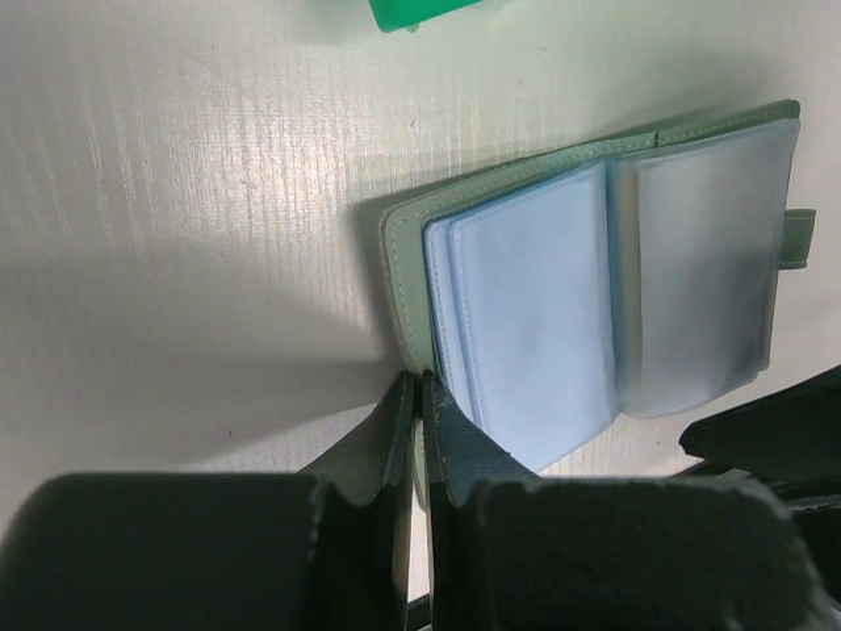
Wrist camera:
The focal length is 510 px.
Question: What is the current distance between the fingertips and the small closing strap (inches)?
Answer: around 6.2 in

